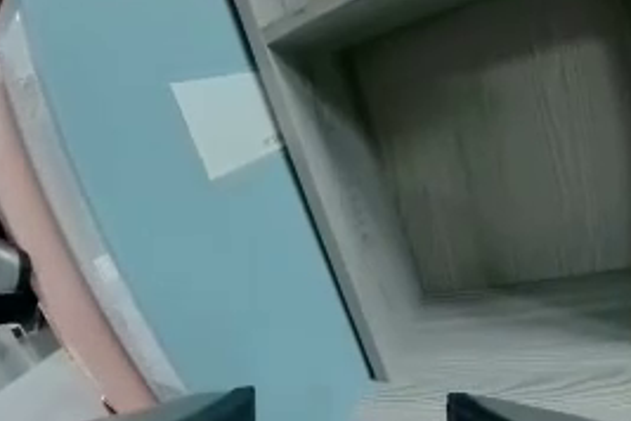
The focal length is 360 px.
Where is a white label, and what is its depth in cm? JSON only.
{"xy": [228, 114], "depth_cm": 19.9}
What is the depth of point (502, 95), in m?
0.282
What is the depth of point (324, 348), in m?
0.238
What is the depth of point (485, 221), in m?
0.328
